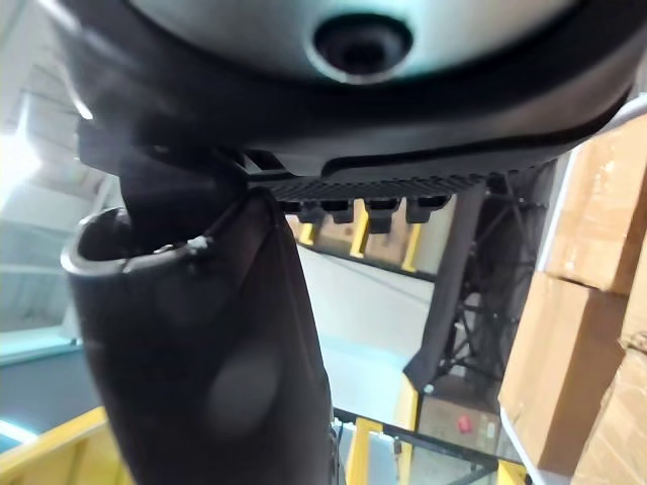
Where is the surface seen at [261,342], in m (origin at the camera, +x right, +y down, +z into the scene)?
(-0.014, 0.019, 0.061)

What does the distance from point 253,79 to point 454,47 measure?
0.03 metres

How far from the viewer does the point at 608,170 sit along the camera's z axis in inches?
16.70

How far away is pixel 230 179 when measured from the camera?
0.06m

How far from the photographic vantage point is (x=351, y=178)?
0.08 meters

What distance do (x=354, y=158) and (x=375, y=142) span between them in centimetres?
1.2

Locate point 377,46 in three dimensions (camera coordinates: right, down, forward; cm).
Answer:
(0.7, -2.8, 4.4)

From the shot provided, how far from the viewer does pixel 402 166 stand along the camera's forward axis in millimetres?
68

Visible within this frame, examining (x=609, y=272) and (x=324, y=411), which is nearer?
(x=324, y=411)

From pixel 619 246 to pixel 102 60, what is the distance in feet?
1.66

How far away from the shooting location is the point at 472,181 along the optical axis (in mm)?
75

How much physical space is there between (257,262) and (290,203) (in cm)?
5.6

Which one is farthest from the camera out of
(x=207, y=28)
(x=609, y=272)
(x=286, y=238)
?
(x=609, y=272)

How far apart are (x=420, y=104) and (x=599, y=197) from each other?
524mm

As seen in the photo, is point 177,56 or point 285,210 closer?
point 177,56

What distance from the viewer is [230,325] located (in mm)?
56

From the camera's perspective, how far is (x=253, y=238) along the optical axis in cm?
6.4

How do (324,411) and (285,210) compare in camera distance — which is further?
(285,210)

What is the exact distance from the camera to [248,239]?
6.1 cm

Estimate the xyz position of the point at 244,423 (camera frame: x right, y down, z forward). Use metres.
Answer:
(-0.017, 0.035, 0.060)

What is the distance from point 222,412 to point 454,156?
6.8cm

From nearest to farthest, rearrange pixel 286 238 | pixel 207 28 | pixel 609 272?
pixel 207 28, pixel 286 238, pixel 609 272

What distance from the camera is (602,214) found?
415 millimetres
